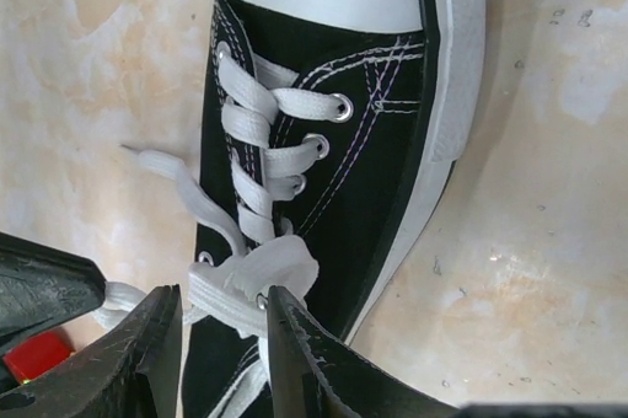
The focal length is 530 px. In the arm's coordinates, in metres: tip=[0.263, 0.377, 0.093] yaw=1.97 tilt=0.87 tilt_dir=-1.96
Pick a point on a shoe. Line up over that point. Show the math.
Shoe: pixel (348, 12)
Going straight down, the gripper lands at: (249, 281)
Offset right in the image ≈ 0.015 m
Offset up in the image ≈ 0.075 m
Image right, in the arm's axes = (cos(yaw), sin(yaw)) = (cos(1.97), sin(1.97)) = (-0.389, 0.921)
Image up, in the arm's axes = (-sin(yaw), cos(yaw)) = (-0.921, -0.389)
Move = offset right × image right + offset up × image up = 0.015 × (-0.389, 0.921) + 0.075 × (-0.921, -0.389) = (-0.075, -0.015) m
Target = tip + move = (0.263, 0.377) + (-0.075, -0.015) = (0.188, 0.362) m
Length of the move = √((-0.075)² + (-0.015)²) = 0.076 m
Lined up to begin with (within 0.02 m)? 0.076 ≥ 0.02, so no
